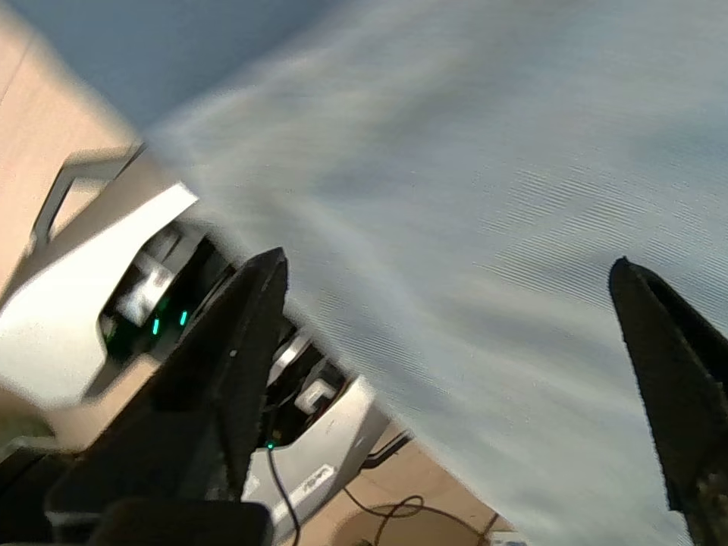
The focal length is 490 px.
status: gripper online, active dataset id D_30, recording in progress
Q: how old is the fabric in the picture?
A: can't tell from the photo
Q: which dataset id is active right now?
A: D_30
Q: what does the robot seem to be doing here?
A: maybe handling or folding cloth
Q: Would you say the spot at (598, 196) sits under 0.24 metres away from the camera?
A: Yes.
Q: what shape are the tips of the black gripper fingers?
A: narrow and tapered
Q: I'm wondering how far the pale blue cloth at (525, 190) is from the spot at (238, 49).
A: 0.115 metres.
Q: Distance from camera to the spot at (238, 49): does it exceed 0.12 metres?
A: Yes.
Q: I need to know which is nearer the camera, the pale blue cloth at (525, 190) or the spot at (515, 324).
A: The pale blue cloth at (525, 190).
